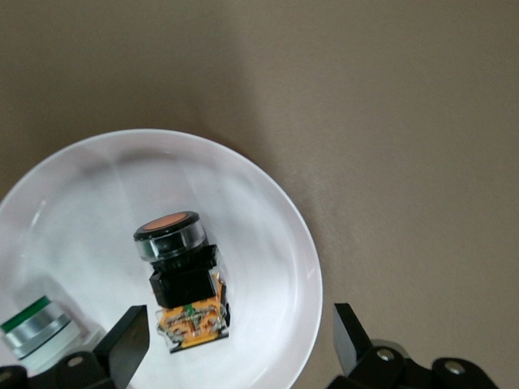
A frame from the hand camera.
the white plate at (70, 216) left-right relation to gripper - left
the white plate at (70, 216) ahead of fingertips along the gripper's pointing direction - 1.7 cm
